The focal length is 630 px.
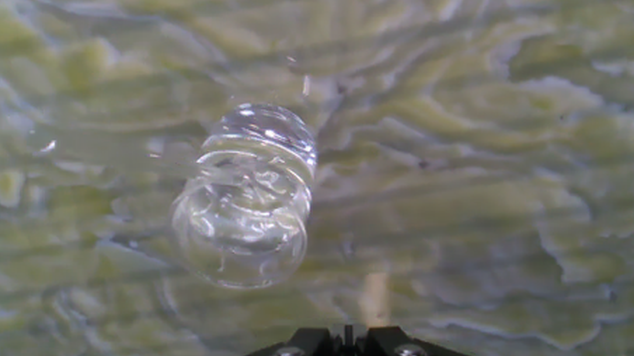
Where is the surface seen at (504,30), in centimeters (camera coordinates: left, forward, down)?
(-11.5, 38.1, -9.1)

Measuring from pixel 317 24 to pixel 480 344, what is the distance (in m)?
0.308

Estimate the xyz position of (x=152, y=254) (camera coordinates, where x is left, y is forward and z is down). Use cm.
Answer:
(12.6, 50.0, 5.9)

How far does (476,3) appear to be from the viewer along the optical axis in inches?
14.71

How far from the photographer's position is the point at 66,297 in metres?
0.531

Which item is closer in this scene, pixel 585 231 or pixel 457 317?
pixel 585 231

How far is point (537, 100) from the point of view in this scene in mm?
405

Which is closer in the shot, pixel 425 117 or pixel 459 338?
pixel 425 117

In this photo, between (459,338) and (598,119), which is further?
(459,338)

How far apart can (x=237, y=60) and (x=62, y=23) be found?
108 mm

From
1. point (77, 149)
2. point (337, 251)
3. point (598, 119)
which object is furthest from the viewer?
point (337, 251)

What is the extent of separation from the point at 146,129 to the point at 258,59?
0.095 meters

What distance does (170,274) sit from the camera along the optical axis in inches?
20.11

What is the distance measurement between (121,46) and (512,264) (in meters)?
0.321

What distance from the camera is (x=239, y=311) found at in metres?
0.528

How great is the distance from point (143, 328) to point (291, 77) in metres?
0.266

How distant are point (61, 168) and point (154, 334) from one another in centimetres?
16.9

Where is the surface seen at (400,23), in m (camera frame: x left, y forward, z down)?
(-0.051, 0.384, -0.095)

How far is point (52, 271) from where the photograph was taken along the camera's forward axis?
0.517 m

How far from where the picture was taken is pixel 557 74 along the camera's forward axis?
1.294 ft

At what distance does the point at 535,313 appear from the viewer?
0.509 meters

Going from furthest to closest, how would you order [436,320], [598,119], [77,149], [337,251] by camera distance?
1. [436,320]
2. [337,251]
3. [77,149]
4. [598,119]

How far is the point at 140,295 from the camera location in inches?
20.64
